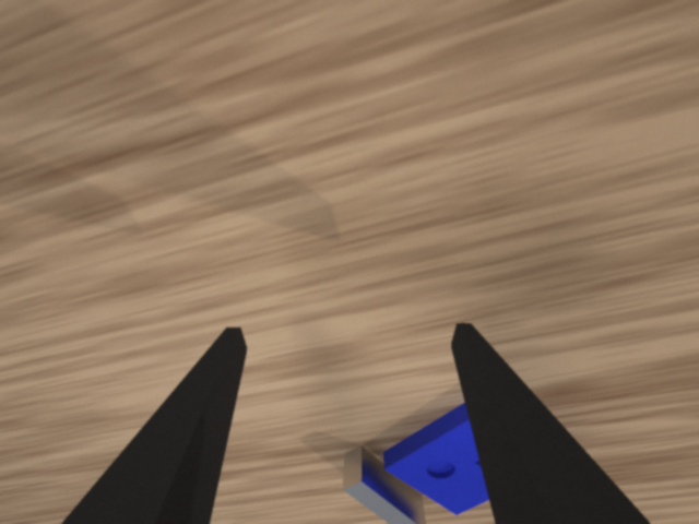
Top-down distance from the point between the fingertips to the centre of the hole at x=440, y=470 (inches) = 5.4
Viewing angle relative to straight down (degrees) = 27
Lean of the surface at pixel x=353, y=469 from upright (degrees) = 0
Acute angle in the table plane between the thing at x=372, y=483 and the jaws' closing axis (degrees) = 51
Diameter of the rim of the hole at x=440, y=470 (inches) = 0.7
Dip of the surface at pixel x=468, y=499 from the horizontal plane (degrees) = 0
